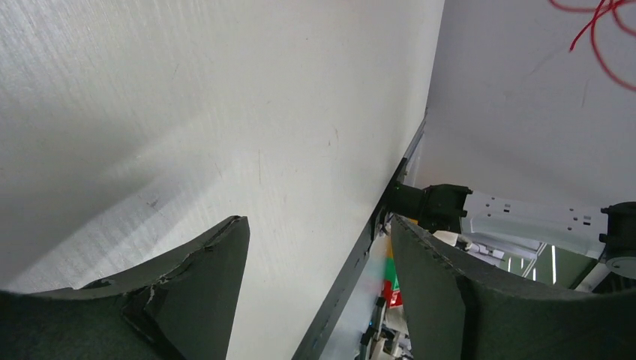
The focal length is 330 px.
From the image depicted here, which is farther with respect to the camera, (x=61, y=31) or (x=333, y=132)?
(x=333, y=132)

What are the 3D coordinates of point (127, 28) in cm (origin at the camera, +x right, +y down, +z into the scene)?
(-6.8, -5.3, 11.1)

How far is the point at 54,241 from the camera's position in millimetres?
109

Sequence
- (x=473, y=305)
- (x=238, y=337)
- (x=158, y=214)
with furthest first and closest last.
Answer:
(x=238, y=337) → (x=158, y=214) → (x=473, y=305)

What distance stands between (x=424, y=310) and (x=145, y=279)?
80 mm

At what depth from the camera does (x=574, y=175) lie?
0.757 m

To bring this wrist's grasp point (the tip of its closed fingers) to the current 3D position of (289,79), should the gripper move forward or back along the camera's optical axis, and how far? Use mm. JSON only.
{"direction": "forward", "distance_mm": 61}

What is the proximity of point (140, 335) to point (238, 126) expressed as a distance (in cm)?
13.1

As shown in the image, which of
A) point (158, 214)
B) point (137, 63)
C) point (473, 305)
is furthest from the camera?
point (158, 214)

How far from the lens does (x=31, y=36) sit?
0.089m

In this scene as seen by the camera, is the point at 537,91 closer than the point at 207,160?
No

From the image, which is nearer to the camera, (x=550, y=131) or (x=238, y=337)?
(x=238, y=337)

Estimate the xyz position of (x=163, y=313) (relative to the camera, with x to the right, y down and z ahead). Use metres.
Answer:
(-0.035, 0.028, 0.070)

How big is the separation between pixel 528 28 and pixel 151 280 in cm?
77.0

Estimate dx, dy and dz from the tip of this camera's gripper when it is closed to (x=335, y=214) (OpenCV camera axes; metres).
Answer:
(0.016, 0.016, 0.221)

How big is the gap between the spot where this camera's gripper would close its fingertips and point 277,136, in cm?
8.9

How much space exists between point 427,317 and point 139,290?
7.9 cm

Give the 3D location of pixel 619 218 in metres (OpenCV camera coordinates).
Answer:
(0.423, 0.050, 0.457)

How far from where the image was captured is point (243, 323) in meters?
0.245

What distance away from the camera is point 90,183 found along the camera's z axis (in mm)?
114

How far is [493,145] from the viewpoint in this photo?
2.625ft

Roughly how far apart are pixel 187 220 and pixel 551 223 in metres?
0.537

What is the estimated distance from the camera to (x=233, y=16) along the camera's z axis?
0.153 meters

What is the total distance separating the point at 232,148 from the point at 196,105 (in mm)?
36

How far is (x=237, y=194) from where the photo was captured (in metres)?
0.194

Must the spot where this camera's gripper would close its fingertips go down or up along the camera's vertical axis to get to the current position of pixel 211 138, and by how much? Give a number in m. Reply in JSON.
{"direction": "up", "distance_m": 0.041}

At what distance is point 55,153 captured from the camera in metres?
0.102
